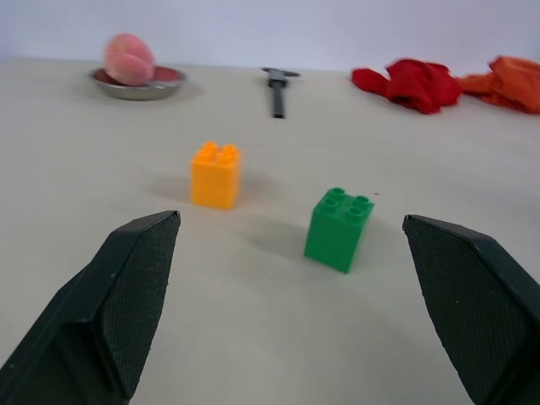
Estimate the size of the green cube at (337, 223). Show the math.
Physical size: about 4.7 cm
Opposite edges: (323, 262), (348, 195)
Size in pixels = sqrt((348 - 323)^2 + (262 - 195)^2) = 72 px
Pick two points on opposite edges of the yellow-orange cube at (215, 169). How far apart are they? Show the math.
Physical size: about 5.0 cm
Opposite edges: (213, 207), (217, 144)
Size in pixels = sqrt((217 - 213)^2 + (207 - 144)^2) = 63 px
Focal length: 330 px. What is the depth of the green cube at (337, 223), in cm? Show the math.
Depth = focal length * physical size / size in pixels = 330 * 4.7 / 72 = 21.5 cm
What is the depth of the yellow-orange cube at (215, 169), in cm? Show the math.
Depth = focal length * physical size / size in pixels = 330 * 5.0 / 63 = 26.2 cm
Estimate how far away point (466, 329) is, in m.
0.071
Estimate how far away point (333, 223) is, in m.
0.201
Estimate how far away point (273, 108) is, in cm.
46.7
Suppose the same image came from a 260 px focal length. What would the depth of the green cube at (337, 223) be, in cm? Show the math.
Depth = focal length * physical size / size in pixels = 260 * 4.7 / 72 = 17.0 cm
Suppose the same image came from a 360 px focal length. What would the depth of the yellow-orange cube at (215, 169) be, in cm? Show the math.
Depth = focal length * physical size / size in pixels = 360 * 5.0 / 63 = 28.6 cm
